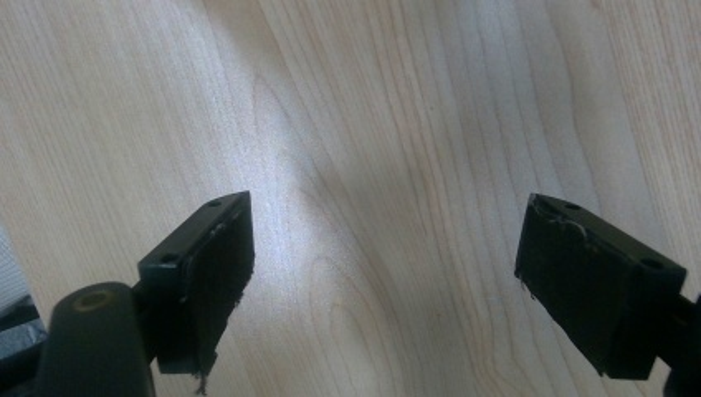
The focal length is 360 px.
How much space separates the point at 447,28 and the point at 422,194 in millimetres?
63

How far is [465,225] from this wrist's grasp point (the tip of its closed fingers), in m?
0.049

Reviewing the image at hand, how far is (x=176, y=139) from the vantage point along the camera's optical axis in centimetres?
14.5

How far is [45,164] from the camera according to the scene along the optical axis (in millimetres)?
149

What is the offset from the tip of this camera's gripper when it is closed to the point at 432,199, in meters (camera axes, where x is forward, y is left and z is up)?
(0.031, -0.024, 0.006)

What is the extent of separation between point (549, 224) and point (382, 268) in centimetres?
7.4

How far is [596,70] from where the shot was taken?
5.30 inches

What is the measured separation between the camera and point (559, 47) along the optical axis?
13.4 cm

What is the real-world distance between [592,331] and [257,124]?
0.125 metres

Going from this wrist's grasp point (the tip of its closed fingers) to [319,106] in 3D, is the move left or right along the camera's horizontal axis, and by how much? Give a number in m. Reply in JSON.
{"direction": "left", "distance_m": 0.021}

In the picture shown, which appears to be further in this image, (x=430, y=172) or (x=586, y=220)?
(x=430, y=172)

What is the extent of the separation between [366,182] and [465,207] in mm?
41

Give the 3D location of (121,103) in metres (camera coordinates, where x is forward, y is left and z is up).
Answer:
(0.144, 0.092, 0.038)

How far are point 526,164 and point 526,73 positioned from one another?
0.035 metres

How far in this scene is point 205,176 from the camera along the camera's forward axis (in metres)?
0.146

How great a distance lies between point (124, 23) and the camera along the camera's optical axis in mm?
141

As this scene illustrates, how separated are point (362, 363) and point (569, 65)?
5.68 inches

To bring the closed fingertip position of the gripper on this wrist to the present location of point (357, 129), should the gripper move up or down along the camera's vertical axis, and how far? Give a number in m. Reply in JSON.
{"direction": "up", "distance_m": 0.033}

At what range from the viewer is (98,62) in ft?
0.469

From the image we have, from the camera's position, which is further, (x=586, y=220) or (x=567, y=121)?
(x=567, y=121)

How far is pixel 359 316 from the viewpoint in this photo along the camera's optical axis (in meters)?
0.150

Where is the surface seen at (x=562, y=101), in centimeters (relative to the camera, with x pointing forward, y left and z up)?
(13.6, -8.1, 3.7)

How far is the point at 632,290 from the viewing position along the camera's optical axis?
65 millimetres

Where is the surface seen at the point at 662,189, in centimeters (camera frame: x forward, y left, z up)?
(13.9, -12.1, 0.3)

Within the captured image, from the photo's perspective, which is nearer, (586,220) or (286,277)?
(586,220)
